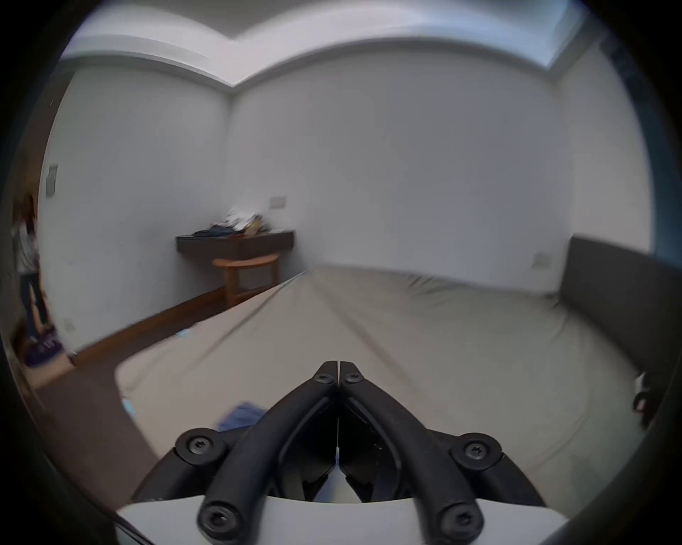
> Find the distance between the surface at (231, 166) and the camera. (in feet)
~6 feet.
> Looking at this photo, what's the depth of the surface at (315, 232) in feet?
~5 feet.
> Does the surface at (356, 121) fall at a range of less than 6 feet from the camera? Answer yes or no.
Yes.
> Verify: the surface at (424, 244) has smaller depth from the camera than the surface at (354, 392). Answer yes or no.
No.
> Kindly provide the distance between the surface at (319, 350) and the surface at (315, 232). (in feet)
~4 feet.
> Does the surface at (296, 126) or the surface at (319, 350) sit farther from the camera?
The surface at (296, 126).
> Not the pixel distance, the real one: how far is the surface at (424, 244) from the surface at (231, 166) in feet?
~7 feet.
